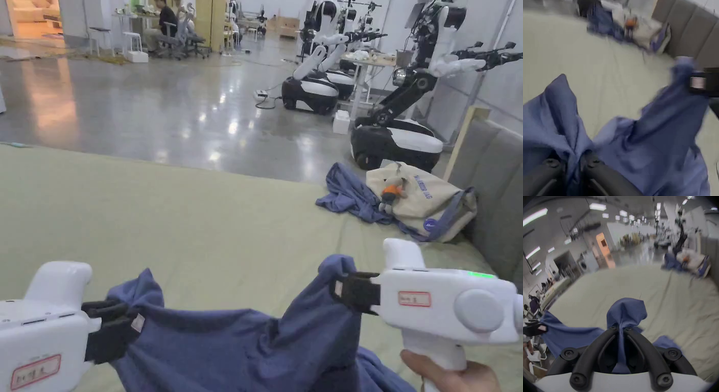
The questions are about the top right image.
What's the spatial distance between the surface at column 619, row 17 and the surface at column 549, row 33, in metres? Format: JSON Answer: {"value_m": 0.480}
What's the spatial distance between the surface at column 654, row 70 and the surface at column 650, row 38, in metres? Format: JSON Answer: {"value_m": 0.269}
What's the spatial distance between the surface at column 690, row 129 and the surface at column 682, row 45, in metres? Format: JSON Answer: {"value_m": 0.859}
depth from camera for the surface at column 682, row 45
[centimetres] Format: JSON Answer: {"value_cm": 96.7}
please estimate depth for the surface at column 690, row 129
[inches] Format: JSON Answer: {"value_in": 8.7}
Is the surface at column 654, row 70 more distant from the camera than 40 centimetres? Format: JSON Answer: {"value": true}
